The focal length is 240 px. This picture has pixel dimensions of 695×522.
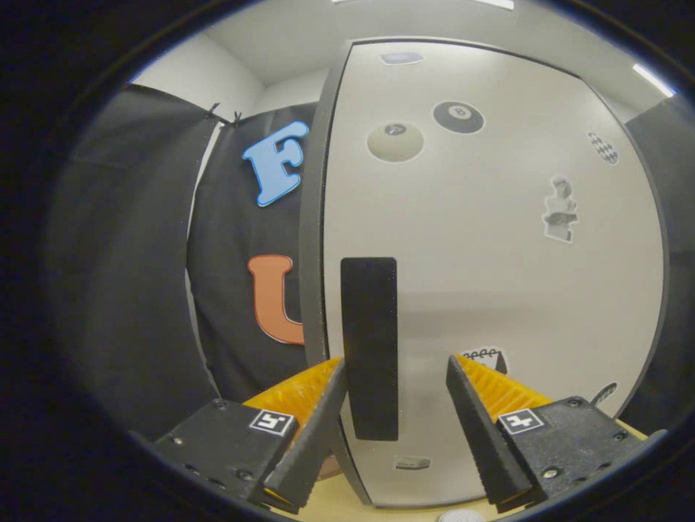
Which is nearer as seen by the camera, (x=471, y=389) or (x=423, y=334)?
(x=471, y=389)

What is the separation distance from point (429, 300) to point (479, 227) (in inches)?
2.75

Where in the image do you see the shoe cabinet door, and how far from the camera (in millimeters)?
[504, 277], 139 millimeters

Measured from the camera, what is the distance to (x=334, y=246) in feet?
0.534

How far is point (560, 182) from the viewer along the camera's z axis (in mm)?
128

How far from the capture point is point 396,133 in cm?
16.4

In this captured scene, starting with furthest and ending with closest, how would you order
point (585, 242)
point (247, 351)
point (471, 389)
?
point (247, 351) > point (585, 242) > point (471, 389)

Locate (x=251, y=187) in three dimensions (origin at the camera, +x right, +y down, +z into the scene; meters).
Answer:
(-0.384, -0.318, 0.820)

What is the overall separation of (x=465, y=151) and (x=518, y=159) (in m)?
0.049

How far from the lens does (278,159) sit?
81.0 centimetres

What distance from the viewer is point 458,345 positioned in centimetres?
14.2

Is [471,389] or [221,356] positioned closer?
[471,389]

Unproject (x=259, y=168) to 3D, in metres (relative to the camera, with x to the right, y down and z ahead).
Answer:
(-0.363, -0.408, 0.825)

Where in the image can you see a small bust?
(560, 210)

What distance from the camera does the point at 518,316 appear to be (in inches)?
5.24

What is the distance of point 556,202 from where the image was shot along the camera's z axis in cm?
13.1

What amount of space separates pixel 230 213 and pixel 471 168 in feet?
2.900

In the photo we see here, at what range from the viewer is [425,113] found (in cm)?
16.1

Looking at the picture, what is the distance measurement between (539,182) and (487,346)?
0.517 ft
